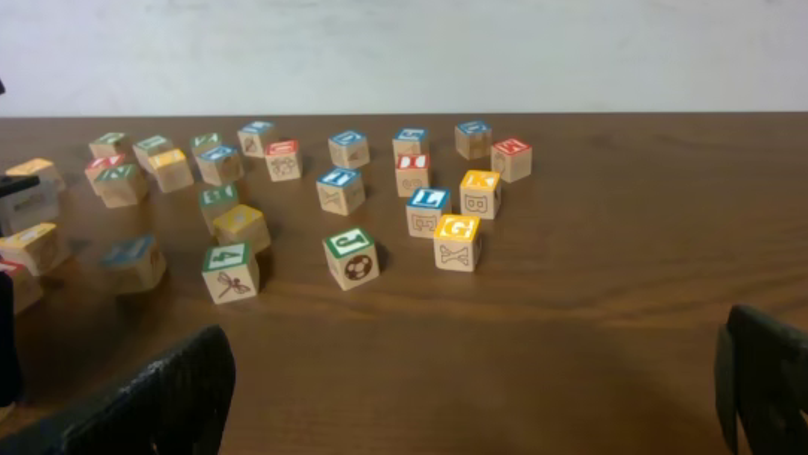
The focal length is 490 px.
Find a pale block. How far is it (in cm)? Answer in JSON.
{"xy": [348, 246], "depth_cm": 34.5}
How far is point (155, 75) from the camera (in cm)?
63.5
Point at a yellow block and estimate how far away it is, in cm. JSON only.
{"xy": [458, 228], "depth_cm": 35.7}
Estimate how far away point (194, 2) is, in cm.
58.0
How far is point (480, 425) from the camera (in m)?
0.257
